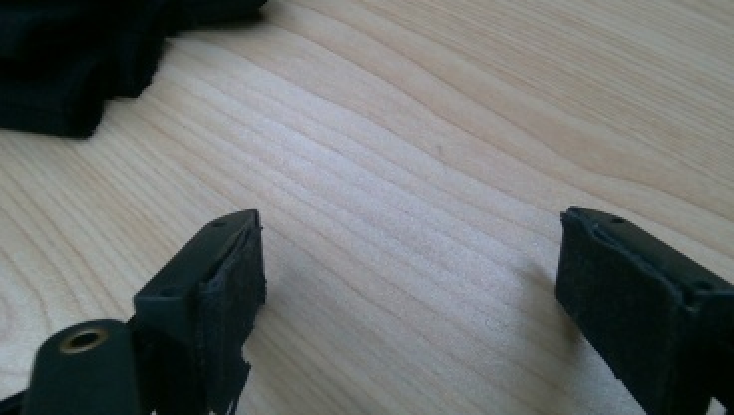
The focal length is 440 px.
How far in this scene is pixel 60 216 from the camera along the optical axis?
0.12 m

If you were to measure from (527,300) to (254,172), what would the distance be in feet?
0.26

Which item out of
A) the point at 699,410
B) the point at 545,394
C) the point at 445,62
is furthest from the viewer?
the point at 445,62

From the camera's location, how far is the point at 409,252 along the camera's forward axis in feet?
0.36

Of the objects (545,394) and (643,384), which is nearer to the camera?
(643,384)

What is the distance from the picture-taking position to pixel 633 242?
70 millimetres

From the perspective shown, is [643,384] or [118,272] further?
[118,272]

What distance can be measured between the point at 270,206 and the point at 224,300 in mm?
52

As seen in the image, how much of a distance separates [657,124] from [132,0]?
16.9 cm

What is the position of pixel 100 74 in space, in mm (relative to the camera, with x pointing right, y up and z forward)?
(-79, 40, 130)

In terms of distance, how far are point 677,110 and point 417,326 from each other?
107mm

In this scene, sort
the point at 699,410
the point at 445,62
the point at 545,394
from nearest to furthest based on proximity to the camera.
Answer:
1. the point at 699,410
2. the point at 545,394
3. the point at 445,62

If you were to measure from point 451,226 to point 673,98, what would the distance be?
0.287 feet

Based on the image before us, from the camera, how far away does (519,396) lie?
0.304 feet

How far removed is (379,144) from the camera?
0.415ft

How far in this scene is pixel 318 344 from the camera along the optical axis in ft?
0.32

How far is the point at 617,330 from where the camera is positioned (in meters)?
0.07

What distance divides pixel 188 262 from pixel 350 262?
0.05m

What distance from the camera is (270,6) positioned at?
0.520 feet

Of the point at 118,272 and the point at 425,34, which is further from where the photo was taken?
the point at 425,34

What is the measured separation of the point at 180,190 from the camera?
0.392 ft

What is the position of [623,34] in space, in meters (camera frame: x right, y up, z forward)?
(0.090, 0.061, 0.150)

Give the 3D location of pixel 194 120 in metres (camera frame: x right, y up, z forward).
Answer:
(-0.052, 0.026, 0.132)
